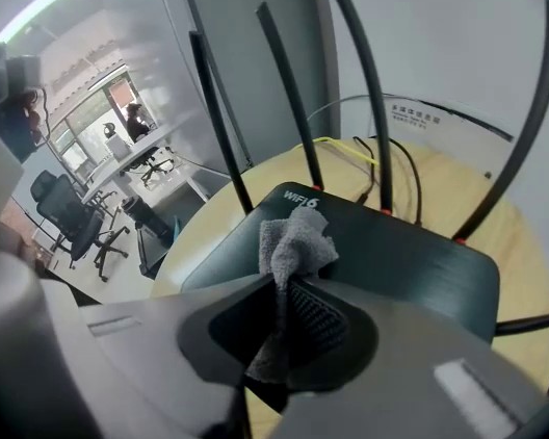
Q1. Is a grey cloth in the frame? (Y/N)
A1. Y

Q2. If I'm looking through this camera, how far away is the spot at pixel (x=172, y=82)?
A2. roughly 8.8 inches

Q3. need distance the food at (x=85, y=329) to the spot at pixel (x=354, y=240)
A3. not visible

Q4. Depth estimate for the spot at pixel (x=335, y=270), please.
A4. roughly 4.5 inches

